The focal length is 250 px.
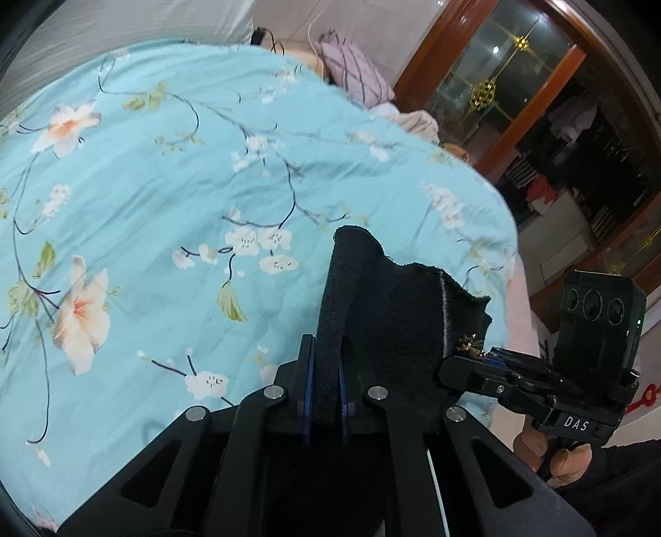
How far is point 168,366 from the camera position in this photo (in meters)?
0.12

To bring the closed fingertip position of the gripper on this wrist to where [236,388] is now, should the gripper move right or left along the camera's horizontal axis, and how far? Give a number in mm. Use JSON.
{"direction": "left", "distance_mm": 51}

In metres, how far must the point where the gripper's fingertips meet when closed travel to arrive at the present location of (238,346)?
0.05

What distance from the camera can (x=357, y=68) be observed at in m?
0.92

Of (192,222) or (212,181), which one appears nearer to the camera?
(192,222)

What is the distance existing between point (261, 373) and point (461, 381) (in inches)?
4.66

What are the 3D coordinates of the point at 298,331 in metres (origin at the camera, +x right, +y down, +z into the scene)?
(-0.017, 0.035, 0.162)

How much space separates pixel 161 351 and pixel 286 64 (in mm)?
547

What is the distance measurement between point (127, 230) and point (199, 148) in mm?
107

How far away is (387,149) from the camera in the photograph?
0.33 metres

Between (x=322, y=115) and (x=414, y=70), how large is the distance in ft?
5.22

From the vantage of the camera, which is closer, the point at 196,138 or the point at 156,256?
the point at 156,256

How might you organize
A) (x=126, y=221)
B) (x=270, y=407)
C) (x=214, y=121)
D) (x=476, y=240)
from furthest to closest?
1. (x=476, y=240)
2. (x=214, y=121)
3. (x=126, y=221)
4. (x=270, y=407)

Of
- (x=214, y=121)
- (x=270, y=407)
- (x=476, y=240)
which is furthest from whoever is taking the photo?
(x=476, y=240)

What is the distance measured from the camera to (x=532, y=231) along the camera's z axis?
2315mm

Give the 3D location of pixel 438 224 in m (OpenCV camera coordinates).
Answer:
(0.131, -0.061, 0.270)

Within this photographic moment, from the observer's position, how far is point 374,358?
0.14 m

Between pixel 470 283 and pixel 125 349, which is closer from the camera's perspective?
pixel 125 349

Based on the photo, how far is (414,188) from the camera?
295 mm

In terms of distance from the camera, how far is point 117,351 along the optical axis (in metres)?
0.11

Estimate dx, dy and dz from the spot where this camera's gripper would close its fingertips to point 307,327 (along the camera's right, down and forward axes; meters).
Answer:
(-0.012, -0.002, 0.035)

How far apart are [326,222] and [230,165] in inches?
4.01

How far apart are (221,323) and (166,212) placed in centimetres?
9.5

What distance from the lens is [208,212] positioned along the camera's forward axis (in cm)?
17.5

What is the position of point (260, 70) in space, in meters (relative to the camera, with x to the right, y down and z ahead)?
(-0.114, -0.364, 0.327)

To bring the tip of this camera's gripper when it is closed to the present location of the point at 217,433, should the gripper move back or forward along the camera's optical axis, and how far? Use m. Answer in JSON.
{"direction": "back", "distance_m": 0.068}

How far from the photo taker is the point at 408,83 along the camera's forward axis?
4.257ft
